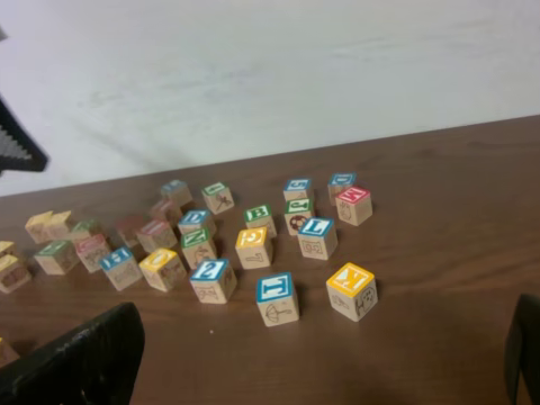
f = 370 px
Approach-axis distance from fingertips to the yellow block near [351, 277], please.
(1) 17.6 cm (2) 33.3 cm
1
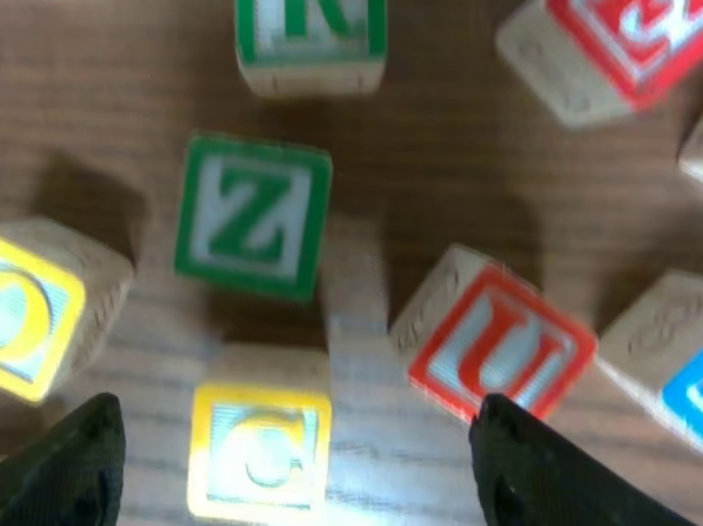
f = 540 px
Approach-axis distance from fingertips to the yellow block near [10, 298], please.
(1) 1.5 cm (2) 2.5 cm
2
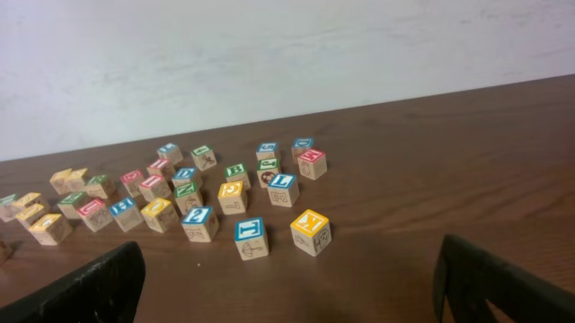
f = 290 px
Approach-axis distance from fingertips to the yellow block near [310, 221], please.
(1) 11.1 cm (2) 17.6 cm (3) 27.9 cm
2
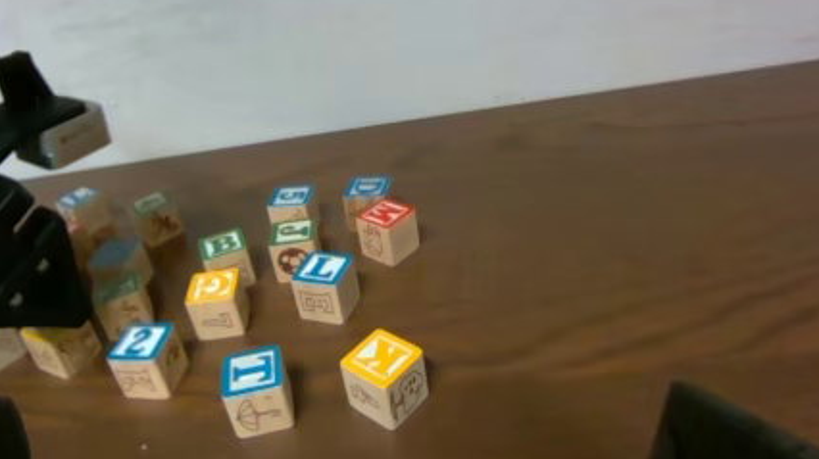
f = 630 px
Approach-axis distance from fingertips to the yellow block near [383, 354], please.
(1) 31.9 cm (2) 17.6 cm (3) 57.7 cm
2
